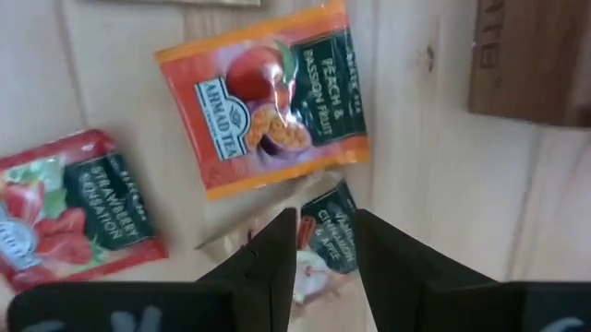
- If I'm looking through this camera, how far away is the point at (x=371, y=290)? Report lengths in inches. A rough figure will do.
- In camera coordinates, the point at (x=371, y=290) has a depth of 3 inches.
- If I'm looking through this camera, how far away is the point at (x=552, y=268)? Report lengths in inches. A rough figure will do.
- In camera coordinates, the point at (x=552, y=268) has a depth of 6 inches.
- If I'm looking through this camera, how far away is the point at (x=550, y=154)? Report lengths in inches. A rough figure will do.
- In camera coordinates, the point at (x=550, y=154) has a depth of 6 inches.
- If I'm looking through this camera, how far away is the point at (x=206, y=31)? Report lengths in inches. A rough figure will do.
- In camera coordinates, the point at (x=206, y=31) has a depth of 5 inches.
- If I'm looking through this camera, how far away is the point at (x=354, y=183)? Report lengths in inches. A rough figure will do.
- In camera coordinates, the point at (x=354, y=183) has a depth of 6 inches.
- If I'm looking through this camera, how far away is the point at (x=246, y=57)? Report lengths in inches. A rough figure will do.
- In camera coordinates, the point at (x=246, y=57) has a depth of 5 inches.
